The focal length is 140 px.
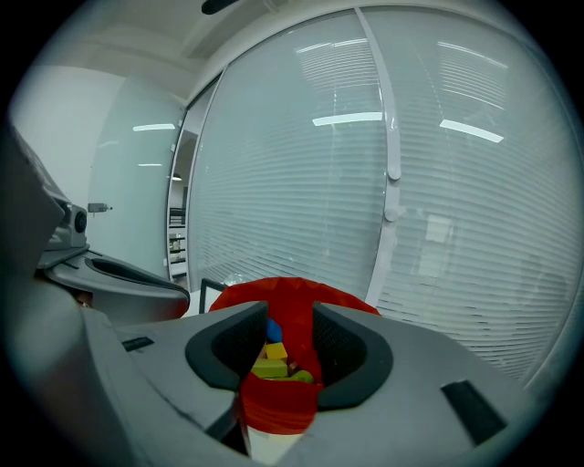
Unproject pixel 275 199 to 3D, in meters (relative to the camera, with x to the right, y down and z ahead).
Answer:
(-0.057, -0.114, 0.441)

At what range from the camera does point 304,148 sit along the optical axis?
1.249 feet

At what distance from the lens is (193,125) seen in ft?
4.10

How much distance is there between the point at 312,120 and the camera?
36.0 centimetres

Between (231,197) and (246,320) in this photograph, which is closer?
(246,320)

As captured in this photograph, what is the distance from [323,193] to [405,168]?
0.22 meters

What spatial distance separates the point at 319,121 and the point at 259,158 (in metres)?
0.25

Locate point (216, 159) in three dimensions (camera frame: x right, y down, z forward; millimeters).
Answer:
(-397, -393, 618)

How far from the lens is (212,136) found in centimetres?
65.6

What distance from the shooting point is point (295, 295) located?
20.6 cm

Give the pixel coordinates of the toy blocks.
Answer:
(269, 363)

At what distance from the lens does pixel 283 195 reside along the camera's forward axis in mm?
425

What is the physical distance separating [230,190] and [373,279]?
61.6 cm

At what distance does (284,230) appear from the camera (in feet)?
1.41

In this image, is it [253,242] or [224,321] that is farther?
[253,242]

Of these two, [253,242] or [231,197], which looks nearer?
[253,242]

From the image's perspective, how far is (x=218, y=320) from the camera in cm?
6.4

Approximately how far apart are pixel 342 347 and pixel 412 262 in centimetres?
31.7
